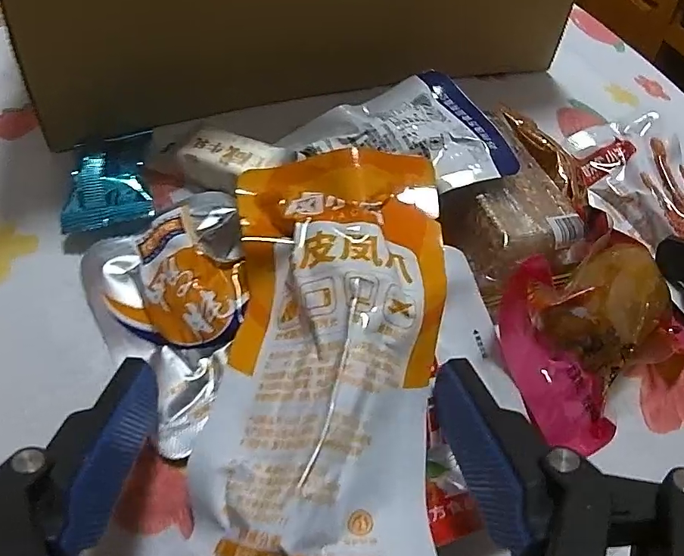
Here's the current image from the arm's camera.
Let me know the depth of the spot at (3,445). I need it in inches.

~4.2 in.

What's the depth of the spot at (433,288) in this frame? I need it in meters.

~0.130 m.

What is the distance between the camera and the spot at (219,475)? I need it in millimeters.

~97 mm.

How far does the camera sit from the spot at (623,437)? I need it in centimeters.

~13.4 cm.

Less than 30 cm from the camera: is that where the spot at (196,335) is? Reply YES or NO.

YES.

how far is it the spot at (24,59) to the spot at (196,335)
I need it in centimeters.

~13.1 cm.

